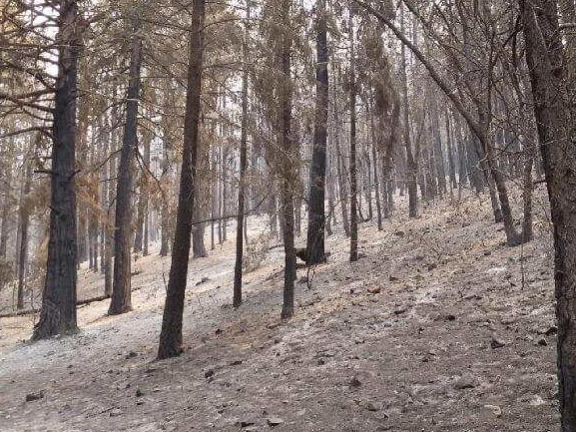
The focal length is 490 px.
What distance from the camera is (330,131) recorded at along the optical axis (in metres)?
19.7

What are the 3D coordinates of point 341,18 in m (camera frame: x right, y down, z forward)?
(1.24, -4.54, 11.16)

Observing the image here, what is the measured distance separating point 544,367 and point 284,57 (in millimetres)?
6633

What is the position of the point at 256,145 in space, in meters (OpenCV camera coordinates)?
(-0.58, -1.30, 8.99)

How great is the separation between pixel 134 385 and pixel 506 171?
6.46 meters

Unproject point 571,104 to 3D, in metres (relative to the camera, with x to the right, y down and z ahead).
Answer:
(1.65, -0.65, 2.81)

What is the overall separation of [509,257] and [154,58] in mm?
8619

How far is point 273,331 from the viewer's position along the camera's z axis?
8.87 meters

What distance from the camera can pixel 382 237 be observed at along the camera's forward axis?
55.9 ft

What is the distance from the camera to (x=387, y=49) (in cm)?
1279

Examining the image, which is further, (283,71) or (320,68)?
(320,68)

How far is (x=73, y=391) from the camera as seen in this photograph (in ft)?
26.4

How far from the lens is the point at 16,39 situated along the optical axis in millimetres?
11223

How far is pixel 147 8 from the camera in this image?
956 centimetres

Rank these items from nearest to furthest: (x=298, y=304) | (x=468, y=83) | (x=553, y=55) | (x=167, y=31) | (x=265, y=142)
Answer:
(x=553, y=55), (x=468, y=83), (x=265, y=142), (x=298, y=304), (x=167, y=31)

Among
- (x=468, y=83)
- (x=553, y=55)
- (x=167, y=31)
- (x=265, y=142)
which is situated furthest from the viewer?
(x=167, y=31)

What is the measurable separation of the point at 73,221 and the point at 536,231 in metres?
10.8

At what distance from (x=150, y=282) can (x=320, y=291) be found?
44.6 feet

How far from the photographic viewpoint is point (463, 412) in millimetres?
4214

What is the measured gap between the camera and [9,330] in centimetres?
1801

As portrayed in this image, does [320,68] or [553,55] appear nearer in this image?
[553,55]

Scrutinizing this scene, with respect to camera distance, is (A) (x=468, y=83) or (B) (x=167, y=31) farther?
(B) (x=167, y=31)

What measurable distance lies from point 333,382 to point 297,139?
4.91 m
